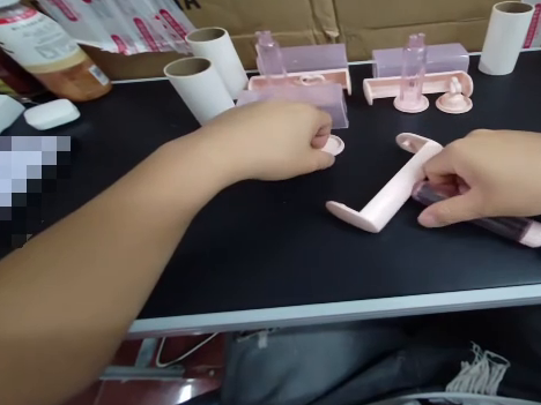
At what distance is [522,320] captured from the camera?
41.9 centimetres

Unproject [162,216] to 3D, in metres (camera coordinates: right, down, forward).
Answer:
(-0.060, 0.008, 0.249)

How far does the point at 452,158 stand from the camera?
23.2cm

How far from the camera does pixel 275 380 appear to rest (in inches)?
18.36

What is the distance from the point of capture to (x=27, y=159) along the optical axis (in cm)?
43.7

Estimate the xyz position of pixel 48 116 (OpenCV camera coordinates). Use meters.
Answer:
(-0.245, -0.137, 0.478)

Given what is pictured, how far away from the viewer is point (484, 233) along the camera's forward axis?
257 millimetres

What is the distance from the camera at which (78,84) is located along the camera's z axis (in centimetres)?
47.6

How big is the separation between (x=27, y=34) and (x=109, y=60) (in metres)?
0.108

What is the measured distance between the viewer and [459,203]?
238mm

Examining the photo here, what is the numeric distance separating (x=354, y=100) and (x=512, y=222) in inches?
9.42

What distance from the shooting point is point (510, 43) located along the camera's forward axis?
32.1 cm

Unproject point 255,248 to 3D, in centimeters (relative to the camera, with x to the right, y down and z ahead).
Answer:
(-0.9, 5.0, 35.1)

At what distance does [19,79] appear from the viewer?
50.3 cm
